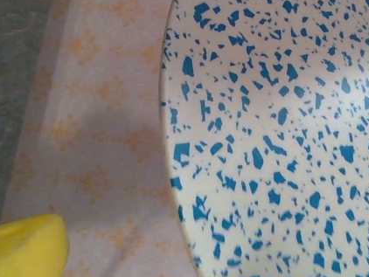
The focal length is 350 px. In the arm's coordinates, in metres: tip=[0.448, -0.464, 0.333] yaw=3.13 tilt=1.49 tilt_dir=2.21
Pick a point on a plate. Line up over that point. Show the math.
Plate: pixel (335, 112)
Spot straight below the gripper: (214, 229)
Error right in the image ≈ 0.043 m
Error up in the image ≈ -0.032 m (measured parallel to the ground, though from here the point appears above the landing spot)
Image right, in the arm's axes = (cos(yaw), sin(yaw)) = (cos(3.13), sin(3.13)) = (-1.000, 0.012)
Image up, in the arm's axes = (-sin(yaw), cos(yaw)) = (-0.012, -1.000)
Move = error right · image right + error up · image up = 0.043 · (-1.000, 0.012) + (-0.032) · (-0.012, -1.000) = (-0.043, 0.033) m
Target = tip + move = (0.448, -0.464) + (-0.043, 0.033) = (0.405, -0.431) m
Length of the move = √((-0.043)² + 0.033²) = 0.054 m
Lined up before moving (within 0.02 m)? 0.054 ≥ 0.02, so no
